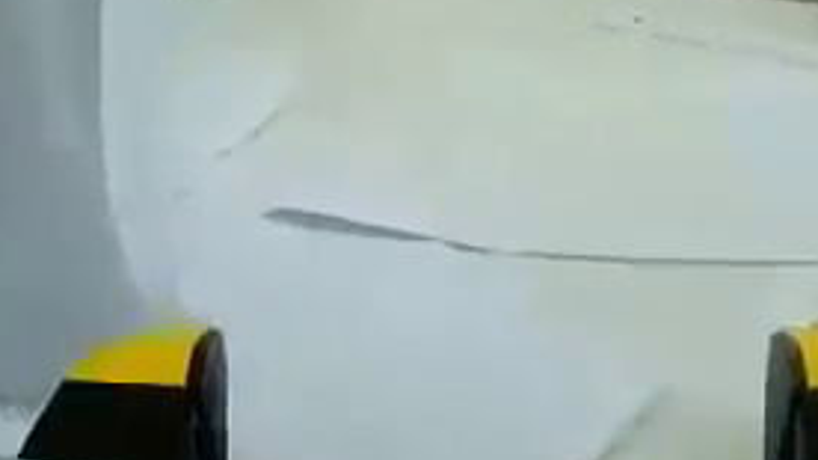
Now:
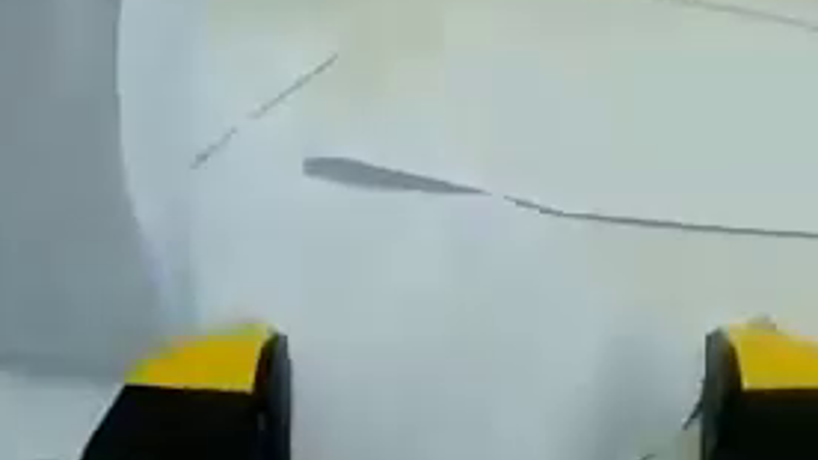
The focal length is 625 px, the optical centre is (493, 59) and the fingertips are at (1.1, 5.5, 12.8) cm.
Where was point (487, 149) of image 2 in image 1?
[438, 187]
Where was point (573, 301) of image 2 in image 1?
[518, 335]
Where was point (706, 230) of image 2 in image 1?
[639, 262]
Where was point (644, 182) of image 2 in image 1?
[586, 217]
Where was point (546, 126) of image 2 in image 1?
[495, 166]
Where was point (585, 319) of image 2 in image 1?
[529, 351]
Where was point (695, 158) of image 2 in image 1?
[635, 192]
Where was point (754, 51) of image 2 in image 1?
[695, 81]
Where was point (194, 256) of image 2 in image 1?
[179, 298]
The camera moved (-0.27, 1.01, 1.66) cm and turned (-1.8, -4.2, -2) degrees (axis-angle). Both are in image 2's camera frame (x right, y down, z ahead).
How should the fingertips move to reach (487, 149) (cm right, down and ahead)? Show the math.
Match in image 1: (438, 187)
Lens distortion: too large to triangulate
Estimated depth ≈ 21.7 cm
Right of the camera = (x - centre x) × depth / focal length = (487 - 493) × 21.7 / 625 = -0.2 cm
Down from the camera = (y - centre y) × depth / focal length = (149 - 59) × 21.7 / 625 = 3.1 cm
From the fingertips = (right, down, depth) - fingertips = (-0.2, 3.1, 21.7) - (1.1, 5.5, 12.8) = (-1.3, -2.4, 8.9) cm
Between the fingers? no
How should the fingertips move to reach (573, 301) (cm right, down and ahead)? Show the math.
Match in image 1: (518, 335)
Lens distortion: too large to triangulate
Estimated depth ≈ 14.1 cm
Right of the camera ≈ 1.9 cm
Down from the camera ≈ 5.8 cm
From the fingertips = (right, down, depth) - fingertips = (1.9, 5.8, 14.1) - (1.1, 5.5, 12.8) = (0.8, 0.3, 1.3) cm
Between the fingers? maybe
